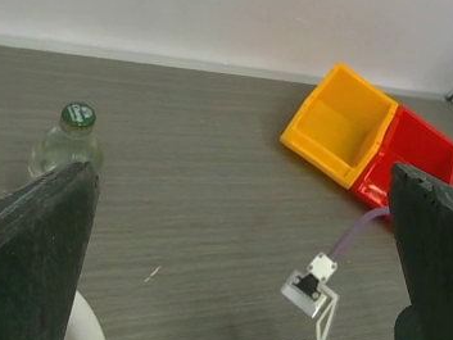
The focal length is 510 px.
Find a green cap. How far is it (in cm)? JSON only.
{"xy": [78, 113], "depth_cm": 41.5}
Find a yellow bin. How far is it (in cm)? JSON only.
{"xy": [338, 128], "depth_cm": 82.2}
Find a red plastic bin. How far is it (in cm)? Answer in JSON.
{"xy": [412, 143], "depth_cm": 80.7}
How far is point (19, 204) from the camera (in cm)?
10.6
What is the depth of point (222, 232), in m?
0.592
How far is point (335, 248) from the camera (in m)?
0.640
